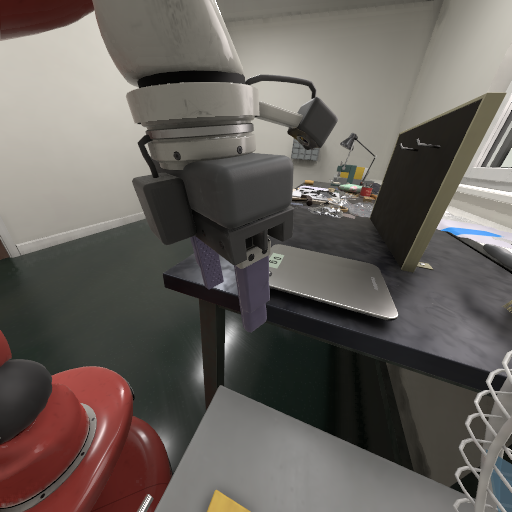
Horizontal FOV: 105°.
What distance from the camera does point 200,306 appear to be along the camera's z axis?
39.1 cm

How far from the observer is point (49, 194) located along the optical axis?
1.83 meters

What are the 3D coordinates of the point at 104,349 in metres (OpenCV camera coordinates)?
(-0.776, 0.479, 1.012)

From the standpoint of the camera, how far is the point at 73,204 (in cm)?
202.1

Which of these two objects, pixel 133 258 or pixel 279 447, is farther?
pixel 133 258

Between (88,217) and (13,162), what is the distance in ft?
2.25

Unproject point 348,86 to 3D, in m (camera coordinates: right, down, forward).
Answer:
(1.243, -2.278, 2.655)

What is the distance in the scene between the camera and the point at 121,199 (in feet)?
8.15

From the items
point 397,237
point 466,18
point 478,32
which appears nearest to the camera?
point 397,237

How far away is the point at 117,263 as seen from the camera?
1.74 metres

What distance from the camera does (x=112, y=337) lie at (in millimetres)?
1078

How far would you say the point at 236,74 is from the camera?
0.312 ft

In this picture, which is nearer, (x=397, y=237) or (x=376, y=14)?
(x=397, y=237)

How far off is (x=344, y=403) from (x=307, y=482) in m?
0.81

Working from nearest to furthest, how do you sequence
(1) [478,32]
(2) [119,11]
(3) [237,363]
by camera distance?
(2) [119,11], (3) [237,363], (1) [478,32]

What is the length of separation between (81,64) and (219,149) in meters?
2.93

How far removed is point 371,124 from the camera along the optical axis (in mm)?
2731

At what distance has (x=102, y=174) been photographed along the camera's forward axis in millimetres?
2214

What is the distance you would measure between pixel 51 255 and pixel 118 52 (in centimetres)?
245.4

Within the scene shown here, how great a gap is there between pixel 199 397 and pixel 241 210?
1015 mm

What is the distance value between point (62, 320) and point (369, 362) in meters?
1.76

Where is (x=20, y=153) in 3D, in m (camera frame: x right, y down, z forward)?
(-1.914, -0.833, 1.605)

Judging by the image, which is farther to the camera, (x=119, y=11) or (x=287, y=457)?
(x=287, y=457)
